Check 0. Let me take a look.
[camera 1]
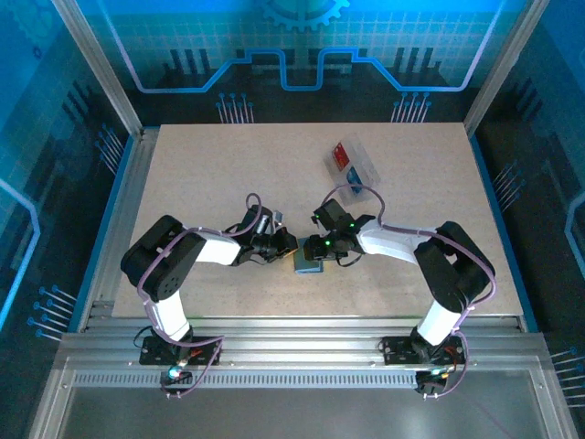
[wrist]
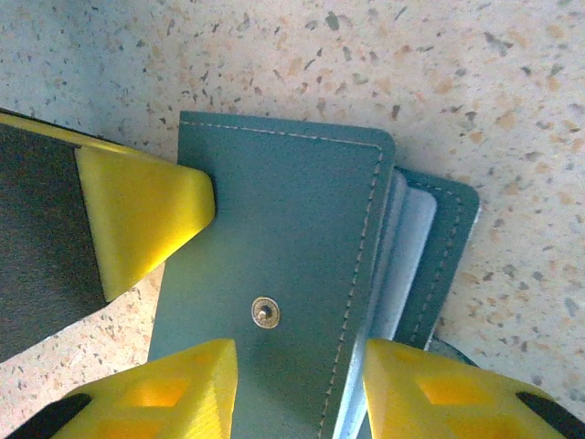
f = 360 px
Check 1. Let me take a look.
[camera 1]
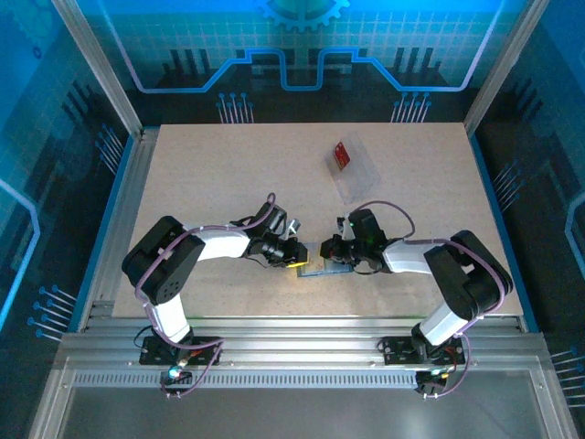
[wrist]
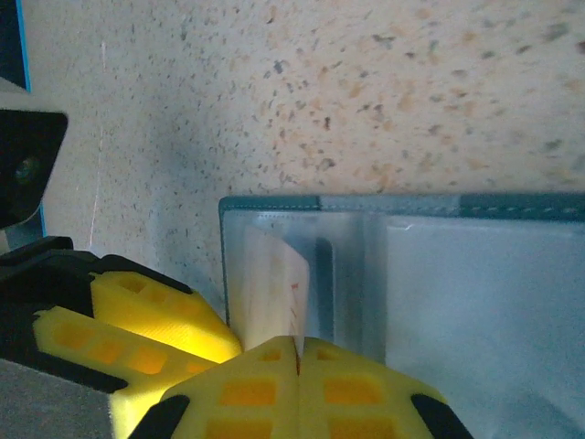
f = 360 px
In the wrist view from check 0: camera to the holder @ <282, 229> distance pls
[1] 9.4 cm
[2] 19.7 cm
1
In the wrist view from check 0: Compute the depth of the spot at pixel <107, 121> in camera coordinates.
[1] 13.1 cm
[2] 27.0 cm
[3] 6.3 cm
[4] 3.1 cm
1
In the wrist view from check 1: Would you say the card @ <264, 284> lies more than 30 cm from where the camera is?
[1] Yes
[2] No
2
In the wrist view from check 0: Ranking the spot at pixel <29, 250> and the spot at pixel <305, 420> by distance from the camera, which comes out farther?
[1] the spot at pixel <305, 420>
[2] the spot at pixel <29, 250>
1
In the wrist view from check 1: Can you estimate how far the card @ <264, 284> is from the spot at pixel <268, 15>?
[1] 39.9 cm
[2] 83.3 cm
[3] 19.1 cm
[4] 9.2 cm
4
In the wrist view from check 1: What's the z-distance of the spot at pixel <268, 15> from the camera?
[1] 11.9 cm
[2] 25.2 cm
1
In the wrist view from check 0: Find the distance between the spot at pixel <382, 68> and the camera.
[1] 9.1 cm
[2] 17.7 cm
1
